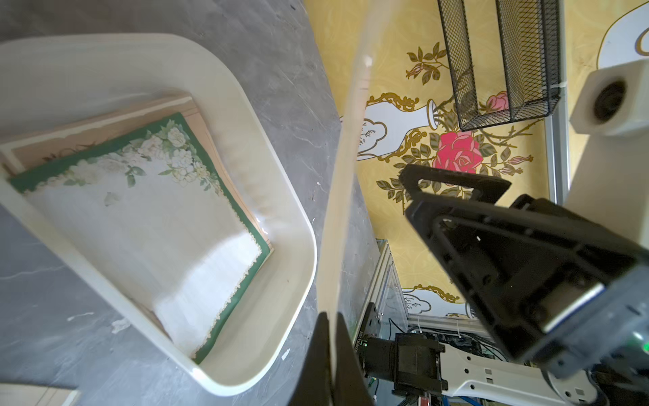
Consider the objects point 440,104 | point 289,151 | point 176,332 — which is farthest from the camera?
point 440,104

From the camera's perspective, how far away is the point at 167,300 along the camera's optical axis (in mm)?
186

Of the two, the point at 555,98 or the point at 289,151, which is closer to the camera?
the point at 289,151

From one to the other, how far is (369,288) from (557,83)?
0.514 metres

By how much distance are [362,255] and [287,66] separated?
0.409m

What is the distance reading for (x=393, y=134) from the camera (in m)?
0.582

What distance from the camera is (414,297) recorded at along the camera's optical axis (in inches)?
29.54

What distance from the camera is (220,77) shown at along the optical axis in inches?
8.12

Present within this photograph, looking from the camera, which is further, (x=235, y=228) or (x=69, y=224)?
(x=235, y=228)

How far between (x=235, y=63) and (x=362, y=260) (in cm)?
44.4

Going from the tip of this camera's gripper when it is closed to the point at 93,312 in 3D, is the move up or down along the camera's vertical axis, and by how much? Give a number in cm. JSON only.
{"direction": "down", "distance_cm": 2.3}

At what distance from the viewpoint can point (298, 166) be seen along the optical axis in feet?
1.240

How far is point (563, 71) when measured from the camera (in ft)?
1.265

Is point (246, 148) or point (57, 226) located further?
point (246, 148)

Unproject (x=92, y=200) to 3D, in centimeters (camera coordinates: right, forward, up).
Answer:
(-16.4, 15.8, -0.3)

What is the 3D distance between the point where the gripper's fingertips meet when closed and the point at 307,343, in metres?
0.284

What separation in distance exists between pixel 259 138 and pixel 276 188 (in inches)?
2.20

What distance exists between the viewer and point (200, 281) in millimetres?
207

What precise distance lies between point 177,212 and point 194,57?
0.125 m

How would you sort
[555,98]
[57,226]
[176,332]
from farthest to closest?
[555,98], [176,332], [57,226]

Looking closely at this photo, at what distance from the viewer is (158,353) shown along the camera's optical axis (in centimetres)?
18.1

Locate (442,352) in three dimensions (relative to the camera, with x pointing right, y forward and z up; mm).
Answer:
(190, 370, -239)

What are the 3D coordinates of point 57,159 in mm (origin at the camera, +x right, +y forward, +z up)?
(-172, 145, 22)

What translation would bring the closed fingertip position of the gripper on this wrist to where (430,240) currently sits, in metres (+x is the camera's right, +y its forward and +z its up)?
(0.068, 0.052, 0.024)

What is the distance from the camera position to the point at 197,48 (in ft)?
0.613

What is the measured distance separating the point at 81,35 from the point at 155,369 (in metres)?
0.246

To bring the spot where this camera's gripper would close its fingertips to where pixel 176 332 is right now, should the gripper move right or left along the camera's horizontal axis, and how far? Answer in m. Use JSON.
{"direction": "left", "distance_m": 0.122}
